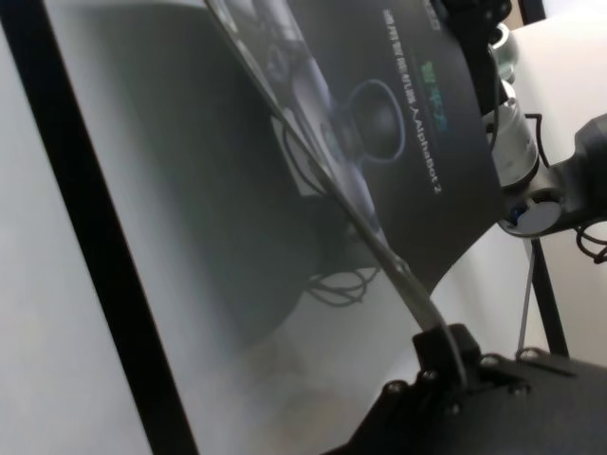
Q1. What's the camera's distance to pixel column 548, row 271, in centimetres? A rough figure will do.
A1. The distance between the lens and pixel column 548, row 271 is 142 cm.

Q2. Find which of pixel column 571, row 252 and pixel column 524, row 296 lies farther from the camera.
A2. Of pixel column 571, row 252 and pixel column 524, row 296, the more remote from the camera is pixel column 571, row 252.

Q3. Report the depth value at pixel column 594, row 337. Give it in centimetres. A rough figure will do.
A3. The distance from the camera to pixel column 594, row 337 is 140 cm.

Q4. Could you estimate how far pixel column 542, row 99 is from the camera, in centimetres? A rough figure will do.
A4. Pixel column 542, row 99 sits 149 cm from the camera.

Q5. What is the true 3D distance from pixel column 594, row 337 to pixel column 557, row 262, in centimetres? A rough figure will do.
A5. Straight-line distance, pixel column 594, row 337 to pixel column 557, row 262: 20 cm.

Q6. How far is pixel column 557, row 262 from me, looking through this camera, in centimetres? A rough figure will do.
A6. Pixel column 557, row 262 lies at roughly 141 cm from the camera.

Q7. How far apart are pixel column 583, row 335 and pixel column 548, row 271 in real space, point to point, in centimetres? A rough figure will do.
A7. A string stretched from pixel column 583, row 335 to pixel column 548, row 271 would measure 18 cm.

